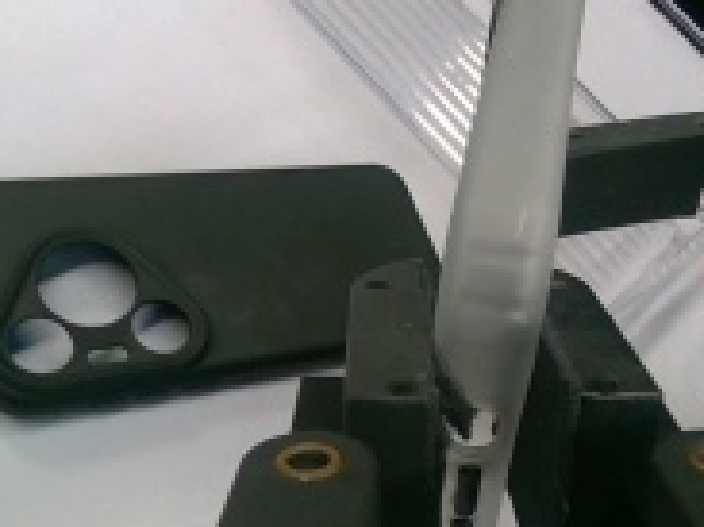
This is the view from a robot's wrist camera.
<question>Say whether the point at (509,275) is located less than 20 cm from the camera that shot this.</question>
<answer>yes</answer>
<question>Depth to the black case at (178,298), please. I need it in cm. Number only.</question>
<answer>26.2</answer>
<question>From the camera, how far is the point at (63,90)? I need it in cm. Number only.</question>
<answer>30.3</answer>
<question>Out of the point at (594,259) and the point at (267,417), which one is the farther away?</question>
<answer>point at (594,259)</answer>
